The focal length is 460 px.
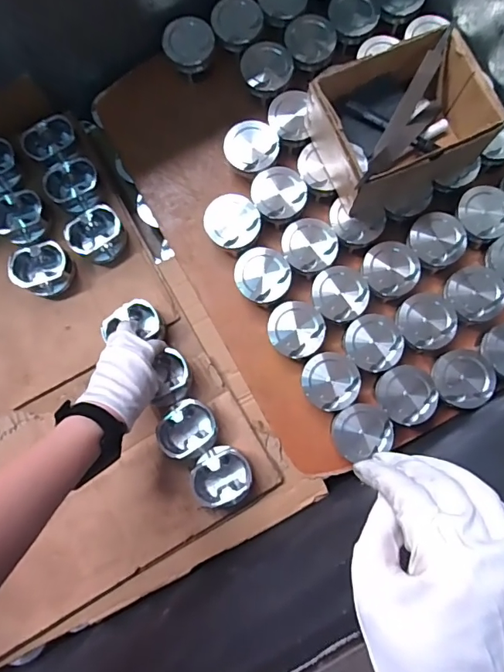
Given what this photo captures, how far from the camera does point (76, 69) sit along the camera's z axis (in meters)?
0.66

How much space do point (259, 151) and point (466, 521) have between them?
0.54 meters

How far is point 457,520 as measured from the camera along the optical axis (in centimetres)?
23.9

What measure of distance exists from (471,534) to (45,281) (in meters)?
0.59

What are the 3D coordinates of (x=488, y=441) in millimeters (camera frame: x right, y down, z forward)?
(234, 105, 451)

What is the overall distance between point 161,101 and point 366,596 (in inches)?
27.93

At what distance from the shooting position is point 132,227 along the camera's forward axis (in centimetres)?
68.4

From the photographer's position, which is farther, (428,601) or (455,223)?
(455,223)

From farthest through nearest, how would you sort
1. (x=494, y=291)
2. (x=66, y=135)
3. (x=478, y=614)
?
(x=66, y=135), (x=494, y=291), (x=478, y=614)

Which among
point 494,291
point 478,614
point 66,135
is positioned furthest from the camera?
point 66,135

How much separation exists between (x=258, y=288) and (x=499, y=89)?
1.402ft

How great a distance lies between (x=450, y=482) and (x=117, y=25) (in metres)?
0.70

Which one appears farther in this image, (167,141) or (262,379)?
(167,141)

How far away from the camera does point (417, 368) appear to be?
60.7 cm

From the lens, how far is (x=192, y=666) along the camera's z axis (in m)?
0.35

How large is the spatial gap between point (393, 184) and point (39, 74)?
511 mm

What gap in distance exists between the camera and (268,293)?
2.021 feet

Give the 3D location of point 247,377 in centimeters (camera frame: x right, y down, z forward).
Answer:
(-0.6, 5.8, 64.5)

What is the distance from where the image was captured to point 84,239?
663 mm

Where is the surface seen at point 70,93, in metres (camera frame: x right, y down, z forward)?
(-0.275, -0.367, 0.700)

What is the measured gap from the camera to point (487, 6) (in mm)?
579

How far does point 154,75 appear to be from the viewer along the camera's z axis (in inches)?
27.77

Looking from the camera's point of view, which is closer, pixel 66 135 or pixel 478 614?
pixel 478 614
